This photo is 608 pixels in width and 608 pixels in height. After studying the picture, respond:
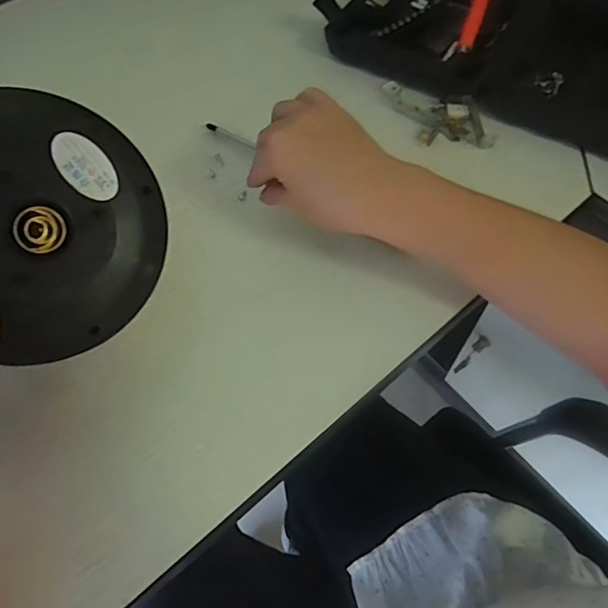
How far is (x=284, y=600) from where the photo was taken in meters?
0.566

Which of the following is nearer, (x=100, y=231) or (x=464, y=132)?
(x=100, y=231)

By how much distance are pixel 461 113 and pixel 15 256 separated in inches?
14.72

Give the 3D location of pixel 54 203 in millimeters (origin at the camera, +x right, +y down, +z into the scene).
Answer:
(-134, -55, 269)

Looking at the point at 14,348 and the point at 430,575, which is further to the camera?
the point at 430,575

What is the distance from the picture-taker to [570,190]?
0.399 m

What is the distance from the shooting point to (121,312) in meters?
0.298

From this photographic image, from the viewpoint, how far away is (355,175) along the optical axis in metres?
0.293

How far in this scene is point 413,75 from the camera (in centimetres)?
44.7

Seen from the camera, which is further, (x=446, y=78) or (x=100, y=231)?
(x=446, y=78)

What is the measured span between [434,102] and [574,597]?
39.0 cm

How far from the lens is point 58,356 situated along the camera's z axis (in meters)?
0.277

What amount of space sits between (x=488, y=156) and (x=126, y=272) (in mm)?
317

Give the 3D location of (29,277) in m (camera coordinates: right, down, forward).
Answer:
(-0.144, -0.015, 0.266)

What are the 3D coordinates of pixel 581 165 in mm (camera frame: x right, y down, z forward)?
(243, -122, 404)

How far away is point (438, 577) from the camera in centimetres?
45.5

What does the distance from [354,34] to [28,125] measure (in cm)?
34.1

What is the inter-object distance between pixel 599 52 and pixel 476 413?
0.704m

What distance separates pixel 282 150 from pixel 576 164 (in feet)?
0.915

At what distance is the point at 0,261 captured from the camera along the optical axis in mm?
255

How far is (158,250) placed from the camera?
0.309m
